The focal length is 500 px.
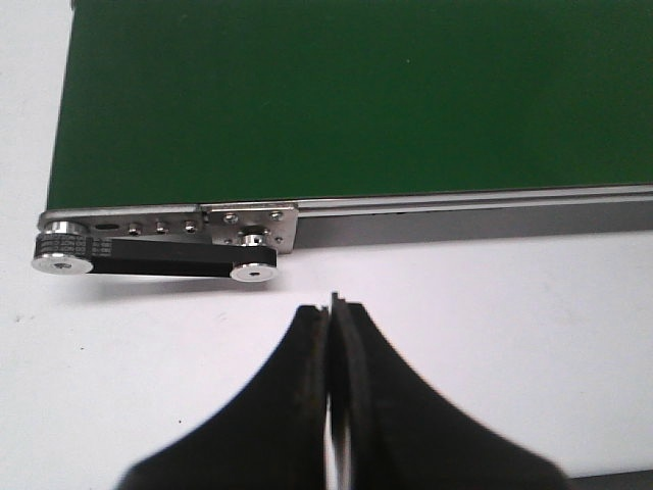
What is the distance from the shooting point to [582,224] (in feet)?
1.19

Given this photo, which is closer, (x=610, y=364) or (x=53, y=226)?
(x=53, y=226)

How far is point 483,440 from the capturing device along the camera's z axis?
0.213 ft

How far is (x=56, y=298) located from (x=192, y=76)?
0.520ft

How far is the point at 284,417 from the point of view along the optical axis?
0.07 meters

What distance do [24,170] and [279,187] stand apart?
7.44 inches

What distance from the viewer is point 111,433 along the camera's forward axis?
280 mm

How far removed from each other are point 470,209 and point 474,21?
13.3 centimetres

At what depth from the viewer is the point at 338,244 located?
1.113 ft

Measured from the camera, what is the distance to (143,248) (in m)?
0.26

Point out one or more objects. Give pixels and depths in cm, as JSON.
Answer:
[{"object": "white table", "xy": [510, 305], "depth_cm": 33.6}]

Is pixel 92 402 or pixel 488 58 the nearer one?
pixel 92 402

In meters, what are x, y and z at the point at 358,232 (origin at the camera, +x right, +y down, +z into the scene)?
(0.020, 0.006, 0.327)

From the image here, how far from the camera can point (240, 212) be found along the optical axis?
273mm

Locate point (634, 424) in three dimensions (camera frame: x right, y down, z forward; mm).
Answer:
(189, 124, 310)

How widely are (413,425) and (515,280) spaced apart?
0.982 ft

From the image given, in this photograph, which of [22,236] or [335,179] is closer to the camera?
[335,179]

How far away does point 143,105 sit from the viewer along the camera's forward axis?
29.2cm
